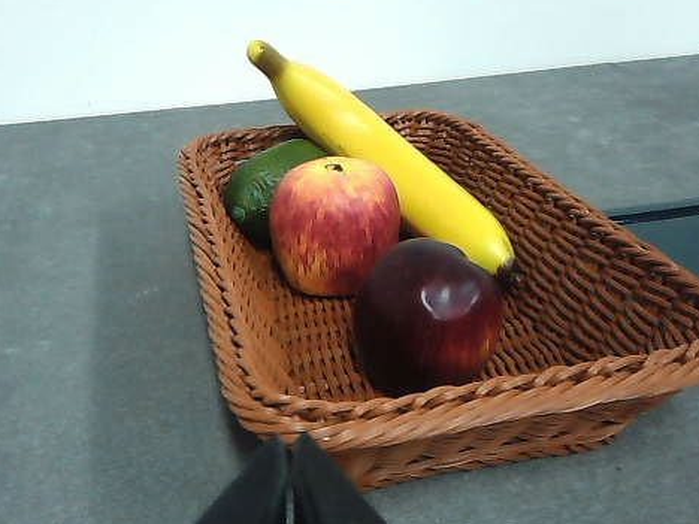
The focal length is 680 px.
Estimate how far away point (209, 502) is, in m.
0.267
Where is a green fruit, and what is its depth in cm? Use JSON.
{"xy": [247, 194], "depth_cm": 39.4}
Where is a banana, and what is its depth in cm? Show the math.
Position in the image: (333, 118)
Edges: (249, 44), (511, 271)
Apparent size = sqrt((511 - 249)^2 + (271 - 44)^2) = 347 px
Physical size ≈ 19.4 cm
Depth = focal length * physical size / apparent size = 680 * 19.4 / 347 = 38.0 cm
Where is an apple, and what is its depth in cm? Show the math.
Position in the image: (333, 209)
Edges: (335, 157), (335, 294)
Apparent size = 294 - 157 = 137 px
Physical size ≈ 7.2 cm
Depth = focal length * physical size / apparent size = 680 * 7.2 / 137 = 35.7 cm
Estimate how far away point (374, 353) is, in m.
0.292
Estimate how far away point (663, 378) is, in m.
0.228
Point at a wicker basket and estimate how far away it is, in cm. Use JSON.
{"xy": [613, 327], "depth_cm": 29.9}
